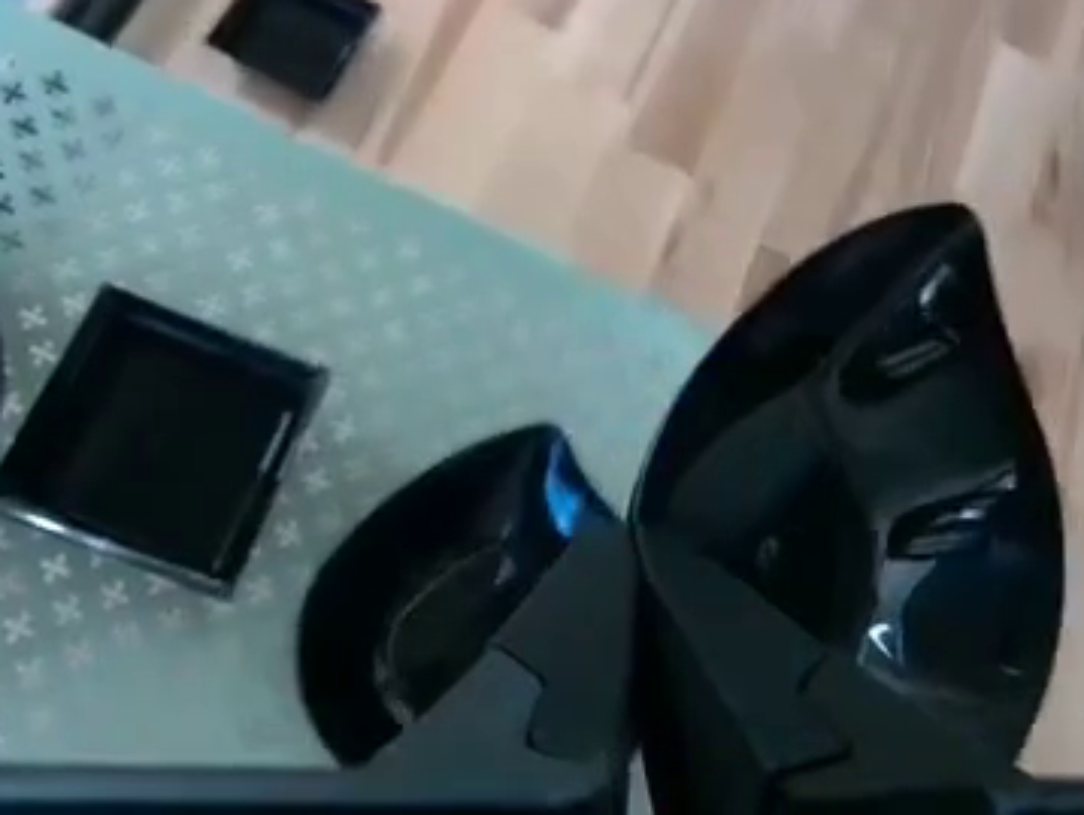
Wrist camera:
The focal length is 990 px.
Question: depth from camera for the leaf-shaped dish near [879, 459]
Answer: 123 millimeters.

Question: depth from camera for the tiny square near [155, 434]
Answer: 246 millimeters.

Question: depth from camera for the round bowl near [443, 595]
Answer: 240 millimeters.

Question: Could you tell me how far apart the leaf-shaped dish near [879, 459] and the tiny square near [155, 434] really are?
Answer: ~187 millimeters

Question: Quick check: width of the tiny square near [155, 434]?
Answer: Roughly 62 millimeters.

